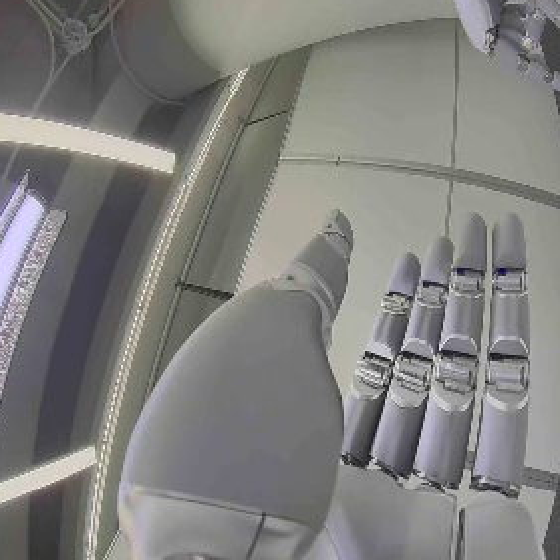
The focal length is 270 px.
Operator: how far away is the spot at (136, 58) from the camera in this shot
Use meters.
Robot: Close to 1.443 meters.
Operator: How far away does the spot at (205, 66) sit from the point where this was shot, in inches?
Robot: 62.5 inches.
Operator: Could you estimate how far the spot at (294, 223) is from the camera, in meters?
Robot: Estimated at 1.274 meters.
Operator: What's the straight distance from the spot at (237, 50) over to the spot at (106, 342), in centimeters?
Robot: Just about 165.2 centimeters.
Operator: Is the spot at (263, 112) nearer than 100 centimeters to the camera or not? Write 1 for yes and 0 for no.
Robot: 0
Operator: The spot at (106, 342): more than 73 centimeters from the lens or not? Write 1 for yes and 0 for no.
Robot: 1
